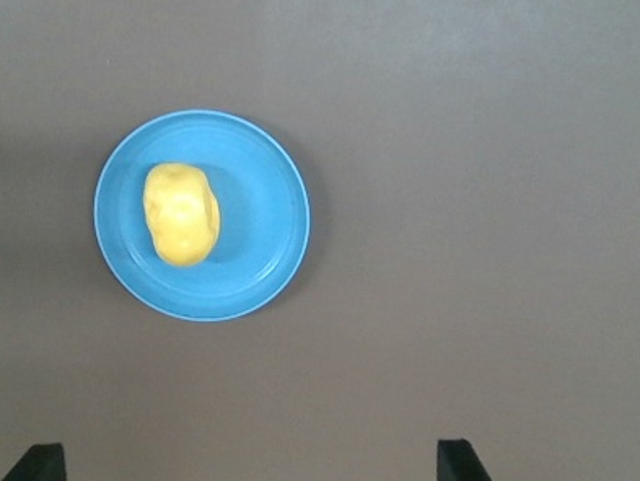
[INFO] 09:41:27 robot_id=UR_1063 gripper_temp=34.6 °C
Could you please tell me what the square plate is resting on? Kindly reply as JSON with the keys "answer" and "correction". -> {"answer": "a plain grey-brown surface", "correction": "the plate is round, not square"}
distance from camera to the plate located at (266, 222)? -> approximately 59.0 centimeters
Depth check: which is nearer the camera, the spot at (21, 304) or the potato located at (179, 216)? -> the potato located at (179, 216)
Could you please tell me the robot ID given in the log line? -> UR_1063
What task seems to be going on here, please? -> The gripper seems to be getting ready to pick up the yellow object from the plate, or to have just placed it there.
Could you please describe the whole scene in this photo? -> A round blue plate with a smooth, lumpy yellow object on it sits on a plain grey-brown surface. Two dark gripper tips show at the bottom edge, and the rest of the surface is empty.
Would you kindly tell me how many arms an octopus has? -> Eight arms
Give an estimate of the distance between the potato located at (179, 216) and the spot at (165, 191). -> approximately 2.5 centimeters
